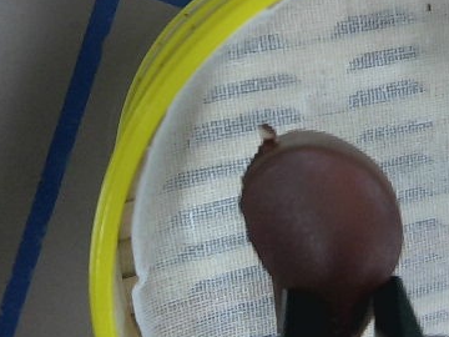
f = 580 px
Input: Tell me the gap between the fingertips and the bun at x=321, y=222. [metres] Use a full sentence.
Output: The bun at x=321, y=222 sits 0.036 metres from the gripper's fingertips.
